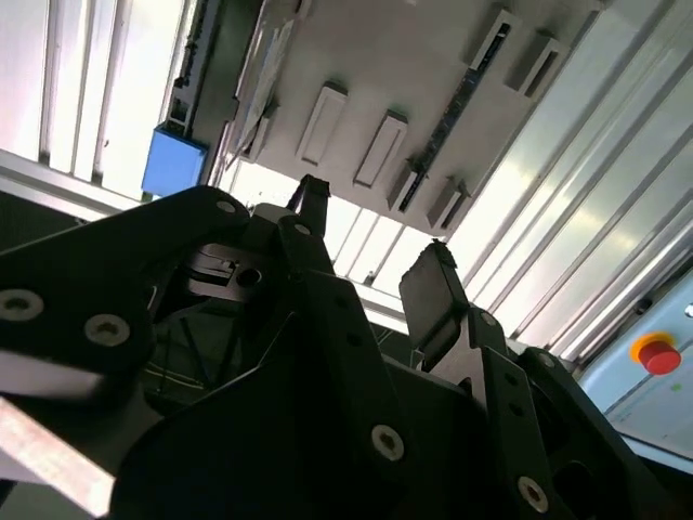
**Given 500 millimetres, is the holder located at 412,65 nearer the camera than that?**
Yes.

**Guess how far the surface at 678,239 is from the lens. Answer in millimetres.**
361 millimetres.

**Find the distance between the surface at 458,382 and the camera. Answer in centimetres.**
10.0 centimetres.

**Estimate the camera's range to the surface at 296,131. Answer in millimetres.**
308 millimetres.

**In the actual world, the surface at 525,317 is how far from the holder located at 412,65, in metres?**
0.256 metres.

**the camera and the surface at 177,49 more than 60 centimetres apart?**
No.

